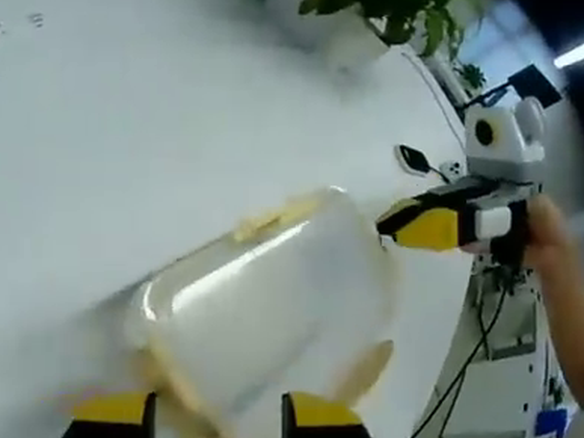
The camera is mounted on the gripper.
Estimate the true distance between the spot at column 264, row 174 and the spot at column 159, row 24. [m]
0.208 m
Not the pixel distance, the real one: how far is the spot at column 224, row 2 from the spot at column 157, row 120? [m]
0.288 m
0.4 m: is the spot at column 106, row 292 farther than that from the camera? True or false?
false
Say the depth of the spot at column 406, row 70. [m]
0.933 m
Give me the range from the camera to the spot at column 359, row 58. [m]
0.434 m
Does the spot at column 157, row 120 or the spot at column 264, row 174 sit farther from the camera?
the spot at column 264, row 174
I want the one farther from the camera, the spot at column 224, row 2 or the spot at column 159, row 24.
the spot at column 224, row 2
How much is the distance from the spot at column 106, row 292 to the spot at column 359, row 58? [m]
0.452 m
